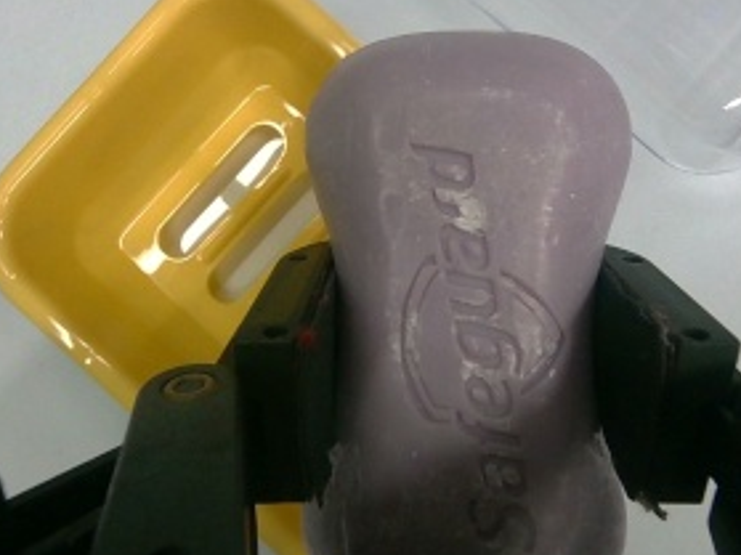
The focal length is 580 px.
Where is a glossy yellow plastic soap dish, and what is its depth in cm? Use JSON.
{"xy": [150, 208], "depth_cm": 14.7}
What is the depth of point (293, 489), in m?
0.073
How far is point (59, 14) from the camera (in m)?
0.161
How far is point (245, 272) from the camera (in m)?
0.149
